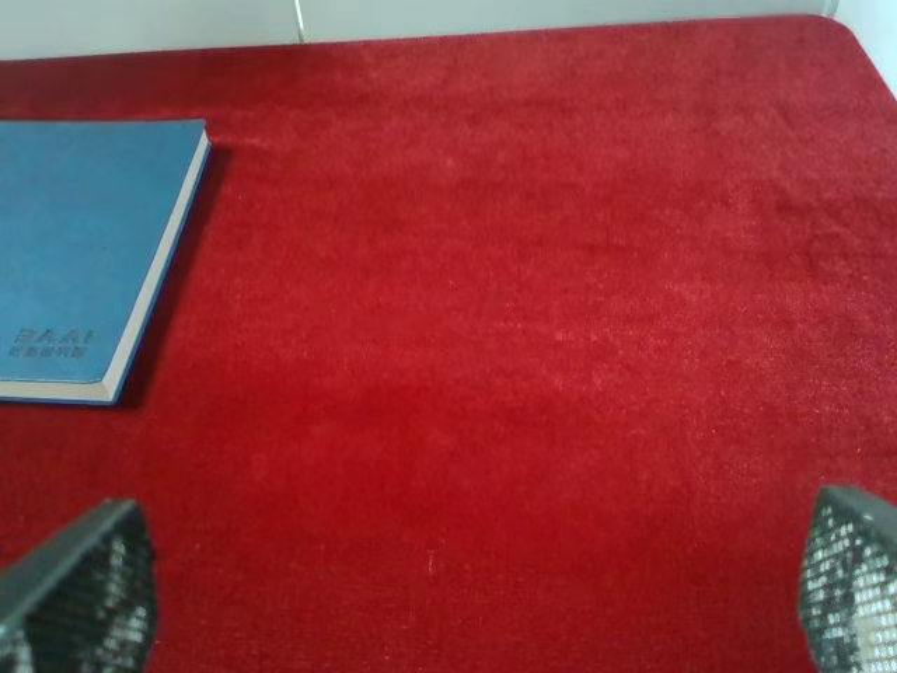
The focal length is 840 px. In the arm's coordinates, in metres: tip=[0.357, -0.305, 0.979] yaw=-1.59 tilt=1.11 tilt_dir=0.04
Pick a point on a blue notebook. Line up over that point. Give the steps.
Blue notebook: at (84, 253)
Where the gripper would land: below the picture
Error right in the picture ≈ -0.227 m
Error up in the picture ≈ 0.295 m
Picture right, in the arm's axes = (cos(yaw), sin(yaw)) = (cos(-1.59), sin(-1.59)) = (-0.019, -1.000)
Picture up, in the arm's axes = (-sin(yaw), cos(yaw)) = (1.000, -0.019)
Move = error right × picture right + error up × picture up = -0.227 × (-0.019, -1.000) + 0.295 × (1.000, -0.019) = (0.299, 0.221) m
Target = tip + move = (0.357, -0.305) + (0.299, 0.221) = (0.656, -0.084) m
Length of the move = √(0.299² + 0.221²) = 0.372 m
Lined up already (within 0.02 m)? 0.372 ≥ 0.02, so no
